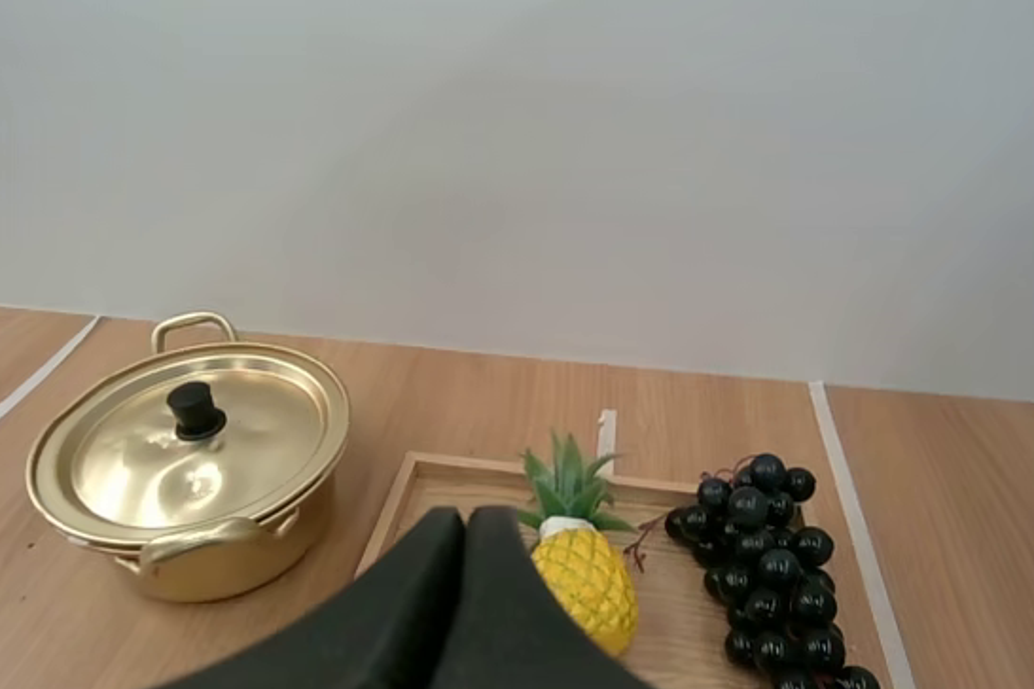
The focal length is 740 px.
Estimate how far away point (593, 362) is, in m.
0.610
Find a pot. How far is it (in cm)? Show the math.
Pixel: (188, 468)
Edge pixels: (110, 555), (310, 355)
Size in the image = √((310 - 110)² + (555 - 355)²) = 283 px
Actual size ≈ 16.5 cm
Distance = focal length × actual size / size in the image = 740 × 16.5 / 283 = 43.1 cm
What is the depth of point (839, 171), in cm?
49.2
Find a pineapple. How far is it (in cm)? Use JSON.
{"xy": [582, 568], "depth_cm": 35.8}
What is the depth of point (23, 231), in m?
0.600
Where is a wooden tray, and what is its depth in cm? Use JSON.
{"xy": [675, 653], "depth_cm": 38.5}
